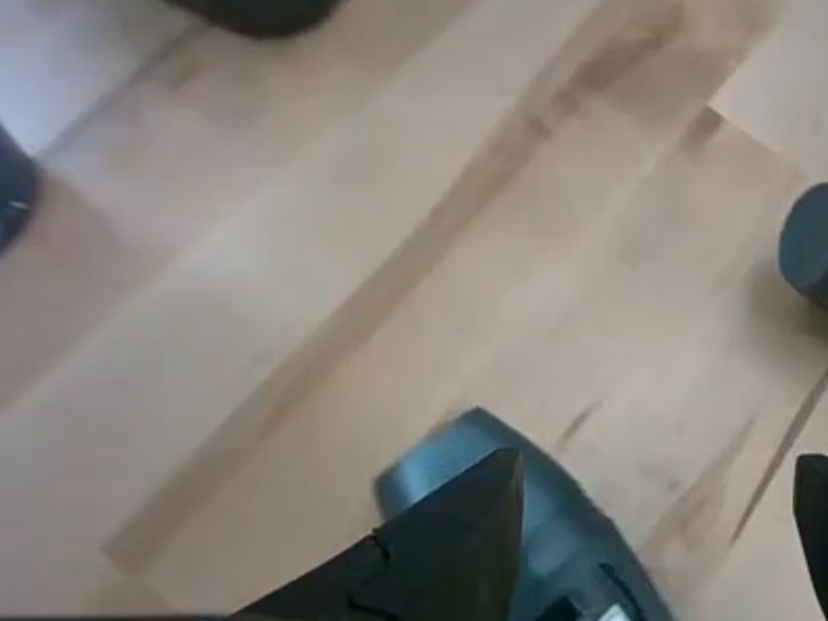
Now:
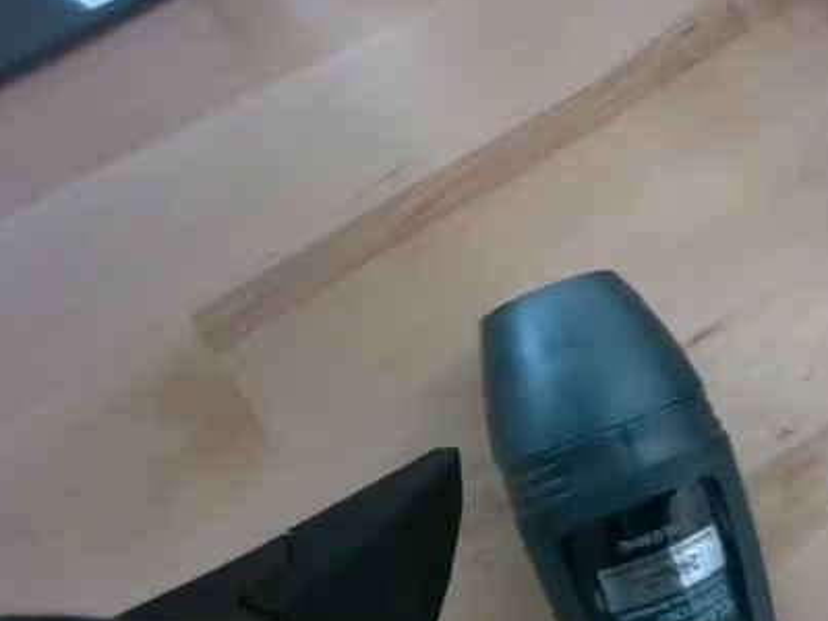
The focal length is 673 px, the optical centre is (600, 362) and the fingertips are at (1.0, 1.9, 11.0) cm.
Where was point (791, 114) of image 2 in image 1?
[606, 199]
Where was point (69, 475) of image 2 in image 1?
out of view
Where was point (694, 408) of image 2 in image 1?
[576, 507]
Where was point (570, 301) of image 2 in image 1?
[447, 449]
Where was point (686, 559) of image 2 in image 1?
out of view
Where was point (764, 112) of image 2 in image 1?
[582, 203]
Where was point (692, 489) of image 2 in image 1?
[593, 576]
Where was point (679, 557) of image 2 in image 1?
out of view
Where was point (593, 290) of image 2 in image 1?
[465, 433]
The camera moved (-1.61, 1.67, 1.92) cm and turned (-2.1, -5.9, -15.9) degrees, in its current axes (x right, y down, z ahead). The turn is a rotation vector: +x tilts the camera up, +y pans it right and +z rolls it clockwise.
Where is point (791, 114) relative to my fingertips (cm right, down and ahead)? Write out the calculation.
Match in image 1: (606, 199)
Lens distortion: small
Without the rotation = (606, 199) rotated by (2.1, 5.9, 15.9) degrees = (724, 189)
Parallax in y = 189 - 114 = 75 px
Pixels from centre = 189 - 362 = -173 px
Depth = (focal length * move down - pixels from centre * move ahead) / parallax = (673 * 1.67 - (-173) * 1.92) / 75 = (1123.91 - (-332.16)) / 75 = 1456.07 / 75 = 19.4 cm
Right of the camera = (x - centre x) * depth / focal length = (791 - 600) * 19.4 / 673 = 5.5 cm
Down from the camera = (y - centre y) * depth / focal length = (114 - 362) * 19.4 / 673 = -7.1 cm
From the fingertips = (right, down, depth) - fingertips = (5.5, -7.1, 19.4) - (1.0, 1.9, 11.0) = (4.5, -9.0, 8.4) cm
Between the fingers? no
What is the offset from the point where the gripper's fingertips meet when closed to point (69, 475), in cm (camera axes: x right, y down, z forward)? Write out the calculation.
Match in image 1: out of view, so can't triangulate
Depth by eye ≈ 13.9 cm
Right of the camera = (x - centre x) * depth / focal length = (69 - 600) * 13.9 / 673 = -11.0 cm
Down from the camera = (y - centre y) * depth / focal length = (475 - 362) * 13.9 / 673 = 2.3 cm
From the fingertips = (right, down, depth) - fingertips = (-11.0, 2.3, 13.9) - (1.0, 1.9, 11.0) = (-12.0, 0.4, 2.9) cm
Between the fingers? no
